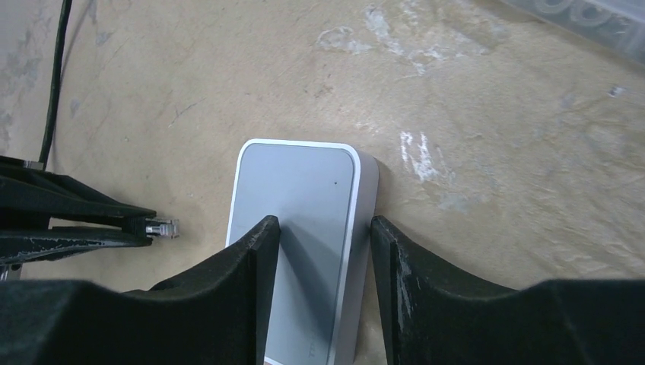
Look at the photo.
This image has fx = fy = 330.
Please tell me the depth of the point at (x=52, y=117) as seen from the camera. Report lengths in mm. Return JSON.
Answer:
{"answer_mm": 320}
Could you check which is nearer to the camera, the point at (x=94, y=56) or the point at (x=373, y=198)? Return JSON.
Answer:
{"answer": "point at (x=373, y=198)"}
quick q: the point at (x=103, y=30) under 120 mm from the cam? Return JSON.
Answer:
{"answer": false}
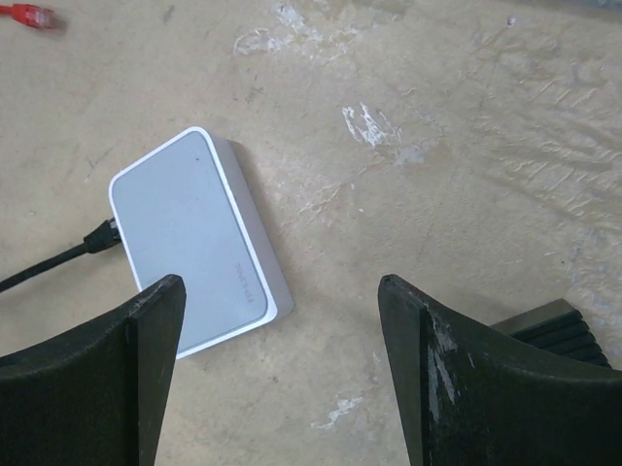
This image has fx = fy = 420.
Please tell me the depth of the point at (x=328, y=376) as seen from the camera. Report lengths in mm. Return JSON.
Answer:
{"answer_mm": 202}
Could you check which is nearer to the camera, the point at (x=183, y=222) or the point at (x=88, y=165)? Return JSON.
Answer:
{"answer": "point at (x=183, y=222)"}
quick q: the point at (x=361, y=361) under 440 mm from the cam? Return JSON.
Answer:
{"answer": true}
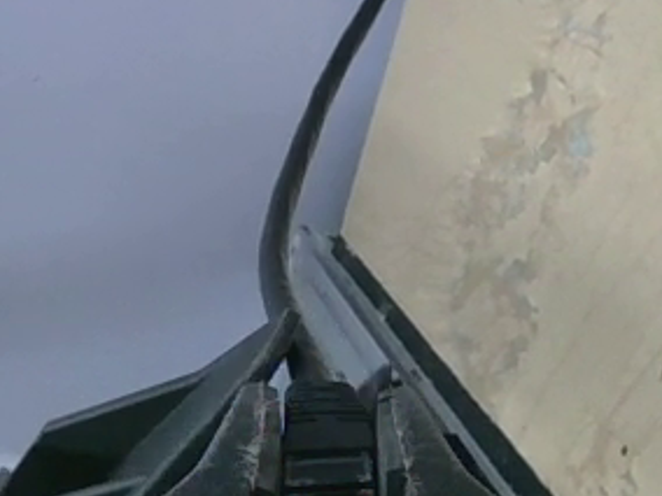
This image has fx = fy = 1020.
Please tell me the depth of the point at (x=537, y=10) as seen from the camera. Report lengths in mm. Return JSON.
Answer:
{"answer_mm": 534}
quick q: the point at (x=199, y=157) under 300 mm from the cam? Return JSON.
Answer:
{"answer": false}
